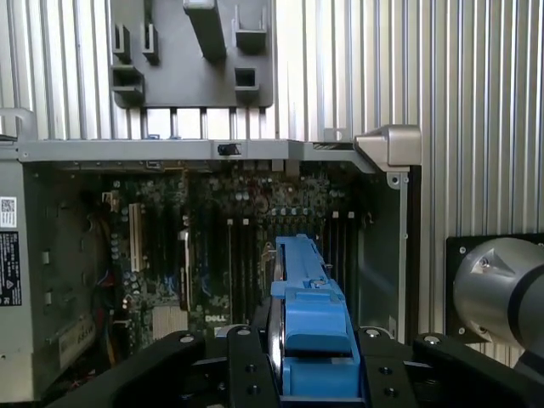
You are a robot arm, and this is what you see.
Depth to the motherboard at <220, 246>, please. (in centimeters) 44.2 cm
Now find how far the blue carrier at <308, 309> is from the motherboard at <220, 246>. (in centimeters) 34.0 cm
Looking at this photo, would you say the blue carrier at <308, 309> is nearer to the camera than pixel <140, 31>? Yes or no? yes
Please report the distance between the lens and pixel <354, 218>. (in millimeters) 445 mm
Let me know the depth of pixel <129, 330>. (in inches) 17.5 in
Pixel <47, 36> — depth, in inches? 16.9 in
